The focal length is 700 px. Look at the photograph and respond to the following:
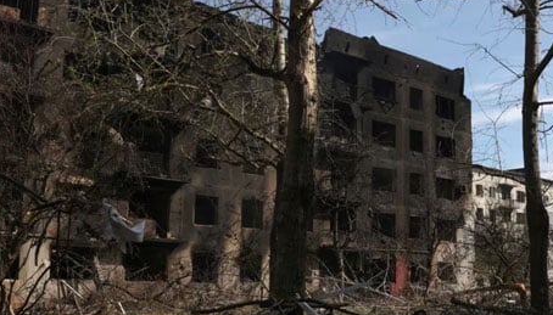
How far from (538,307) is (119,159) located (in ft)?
55.7

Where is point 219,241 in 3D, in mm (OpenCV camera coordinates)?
(-2521, 3751, 31536)

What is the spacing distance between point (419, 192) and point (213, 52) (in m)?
32.6

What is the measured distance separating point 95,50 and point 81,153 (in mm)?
11516

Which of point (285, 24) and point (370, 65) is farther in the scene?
point (370, 65)

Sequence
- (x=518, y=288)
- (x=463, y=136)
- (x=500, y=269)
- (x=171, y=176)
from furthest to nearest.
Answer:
(x=463, y=136)
(x=171, y=176)
(x=500, y=269)
(x=518, y=288)

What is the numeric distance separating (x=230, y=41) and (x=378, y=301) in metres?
8.45

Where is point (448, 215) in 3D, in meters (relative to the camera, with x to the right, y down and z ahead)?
(10.19, 3.45, 41.12)

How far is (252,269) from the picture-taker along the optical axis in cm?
2613

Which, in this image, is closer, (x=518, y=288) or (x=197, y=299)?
(x=518, y=288)

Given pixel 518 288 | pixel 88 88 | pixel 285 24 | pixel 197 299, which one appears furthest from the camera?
pixel 197 299

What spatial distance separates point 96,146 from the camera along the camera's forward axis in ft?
78.8

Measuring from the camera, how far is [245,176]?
3421 centimetres

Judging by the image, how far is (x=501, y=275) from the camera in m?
22.1

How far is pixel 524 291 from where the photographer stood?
16.2 metres

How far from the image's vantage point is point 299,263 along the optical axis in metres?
9.31

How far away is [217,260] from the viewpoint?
2611 centimetres

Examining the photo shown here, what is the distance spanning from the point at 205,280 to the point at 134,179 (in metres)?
5.63

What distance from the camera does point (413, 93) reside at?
44.6 metres

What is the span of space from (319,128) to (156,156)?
1118cm

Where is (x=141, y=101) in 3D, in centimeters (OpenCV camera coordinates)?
(-256, -107, 1343)

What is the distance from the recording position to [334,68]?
4079cm

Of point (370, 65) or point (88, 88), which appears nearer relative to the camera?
point (88, 88)
